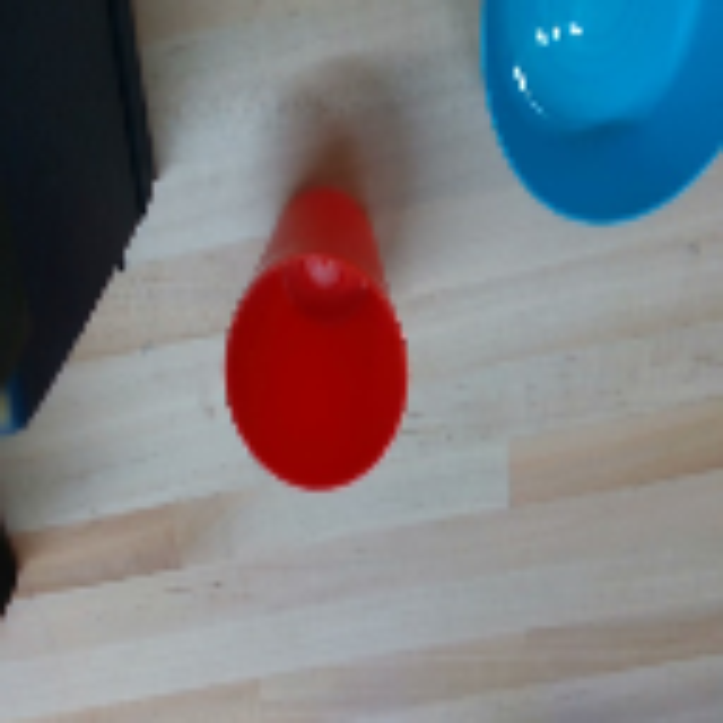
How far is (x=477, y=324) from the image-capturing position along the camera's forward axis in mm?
363

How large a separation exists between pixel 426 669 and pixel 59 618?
0.225 metres

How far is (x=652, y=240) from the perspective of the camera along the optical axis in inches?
13.76

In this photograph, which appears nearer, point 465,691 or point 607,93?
point 607,93

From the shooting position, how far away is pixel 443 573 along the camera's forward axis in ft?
1.377

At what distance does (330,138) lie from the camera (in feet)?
1.058

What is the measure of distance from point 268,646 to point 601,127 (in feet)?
0.959

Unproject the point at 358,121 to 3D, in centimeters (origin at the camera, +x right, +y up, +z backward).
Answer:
(-0.2, 8.2, -32.0)

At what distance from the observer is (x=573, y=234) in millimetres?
347

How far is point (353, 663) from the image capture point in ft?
1.446

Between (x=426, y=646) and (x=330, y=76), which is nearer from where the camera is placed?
(x=330, y=76)

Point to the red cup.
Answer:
(319,364)

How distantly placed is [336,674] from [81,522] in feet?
0.555

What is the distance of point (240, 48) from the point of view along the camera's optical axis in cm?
30.8

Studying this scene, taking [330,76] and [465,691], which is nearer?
[330,76]

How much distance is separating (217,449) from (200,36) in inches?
6.32

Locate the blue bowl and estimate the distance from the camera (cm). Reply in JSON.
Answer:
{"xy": [607, 110], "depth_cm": 32.9}

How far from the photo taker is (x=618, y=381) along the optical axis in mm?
377

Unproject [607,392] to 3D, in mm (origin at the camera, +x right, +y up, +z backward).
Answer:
(132, -13, -379)
